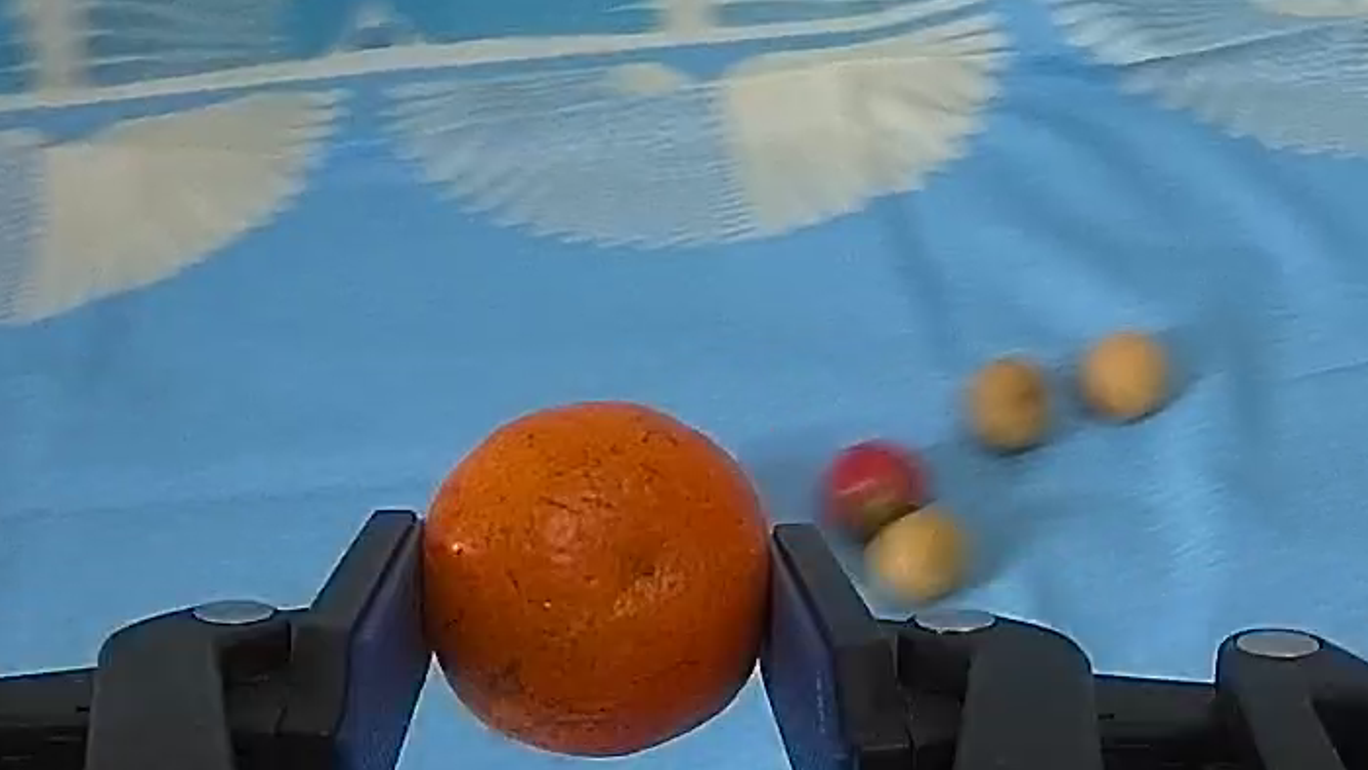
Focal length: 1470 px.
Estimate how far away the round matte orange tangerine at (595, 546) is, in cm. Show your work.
Actual span: about 3.3 cm
Opposite edges: (595, 403), (595, 757)
Span in pixels = 757 - 403 = 354 px
Depth = focal length * actual span / span in pixels = 1470 * 3.3 / 354 = 13.7 cm
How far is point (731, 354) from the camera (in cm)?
48.7
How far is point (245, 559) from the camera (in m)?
0.43
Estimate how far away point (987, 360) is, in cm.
46.2
